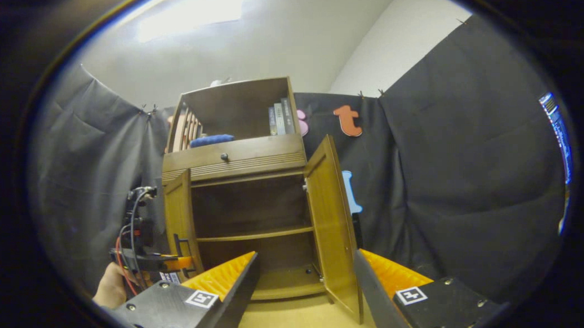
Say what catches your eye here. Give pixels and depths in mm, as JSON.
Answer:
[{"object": "wooden shoe cabinet", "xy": [234, 161], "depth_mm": 604}]

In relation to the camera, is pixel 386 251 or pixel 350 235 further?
pixel 386 251

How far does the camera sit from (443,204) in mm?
723

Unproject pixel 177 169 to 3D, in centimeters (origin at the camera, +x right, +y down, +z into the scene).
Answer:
(-43.0, 1.2, 57.1)

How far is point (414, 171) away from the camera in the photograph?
97.3cm

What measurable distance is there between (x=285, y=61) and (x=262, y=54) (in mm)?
368

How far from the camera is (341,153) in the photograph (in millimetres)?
1123

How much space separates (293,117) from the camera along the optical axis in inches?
29.55

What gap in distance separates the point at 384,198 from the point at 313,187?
2.377 ft

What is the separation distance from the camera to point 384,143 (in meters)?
1.16

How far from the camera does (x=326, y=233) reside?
0.43m

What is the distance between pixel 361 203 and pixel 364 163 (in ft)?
0.99

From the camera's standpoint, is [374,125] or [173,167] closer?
[173,167]

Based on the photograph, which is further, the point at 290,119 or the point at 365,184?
the point at 365,184

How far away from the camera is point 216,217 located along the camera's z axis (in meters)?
0.88

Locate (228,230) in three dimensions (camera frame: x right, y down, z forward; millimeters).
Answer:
(-357, 404, 872)

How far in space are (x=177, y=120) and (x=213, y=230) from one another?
2.213 feet

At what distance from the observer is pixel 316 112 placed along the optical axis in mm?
1220
